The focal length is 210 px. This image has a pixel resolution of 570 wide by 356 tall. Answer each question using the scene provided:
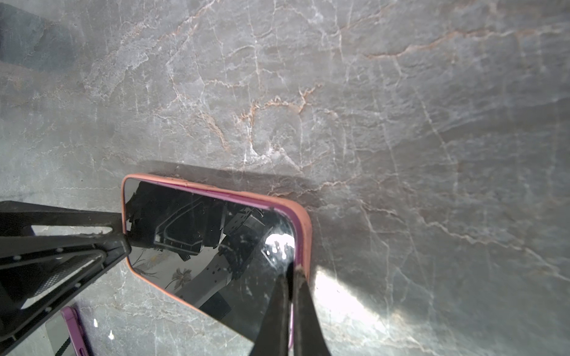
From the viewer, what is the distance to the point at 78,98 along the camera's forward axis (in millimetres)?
202

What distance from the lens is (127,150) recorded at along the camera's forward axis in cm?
17.4

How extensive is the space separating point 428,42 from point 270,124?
76 millimetres

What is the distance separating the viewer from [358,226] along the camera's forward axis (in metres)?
0.10

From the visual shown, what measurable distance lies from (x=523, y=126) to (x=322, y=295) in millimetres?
106

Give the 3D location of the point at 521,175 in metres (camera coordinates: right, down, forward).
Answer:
(0.084, -0.001, 0.071)

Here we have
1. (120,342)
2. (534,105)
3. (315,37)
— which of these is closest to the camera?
(534,105)

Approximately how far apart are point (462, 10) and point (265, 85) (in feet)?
0.28

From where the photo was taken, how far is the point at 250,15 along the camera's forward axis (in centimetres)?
11.1

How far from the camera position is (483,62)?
7.2 cm

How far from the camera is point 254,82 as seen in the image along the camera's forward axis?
11.4 centimetres

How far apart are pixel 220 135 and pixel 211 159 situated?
0.054 feet

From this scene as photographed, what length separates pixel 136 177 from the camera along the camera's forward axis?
15.2 cm

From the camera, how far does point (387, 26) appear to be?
83mm

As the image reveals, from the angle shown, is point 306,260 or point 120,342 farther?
point 120,342

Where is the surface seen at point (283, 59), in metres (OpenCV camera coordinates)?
(-0.001, -0.058, 0.105)

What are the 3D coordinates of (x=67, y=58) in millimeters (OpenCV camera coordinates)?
(-212, -110, 203)

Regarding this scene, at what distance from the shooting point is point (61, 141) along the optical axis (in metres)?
0.23

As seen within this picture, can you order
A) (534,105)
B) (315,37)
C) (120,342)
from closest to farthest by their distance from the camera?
1. (534,105)
2. (315,37)
3. (120,342)

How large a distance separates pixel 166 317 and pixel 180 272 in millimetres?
61

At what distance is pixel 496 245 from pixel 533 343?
0.04m

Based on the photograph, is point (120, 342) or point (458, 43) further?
point (120, 342)

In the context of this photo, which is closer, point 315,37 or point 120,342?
point 315,37
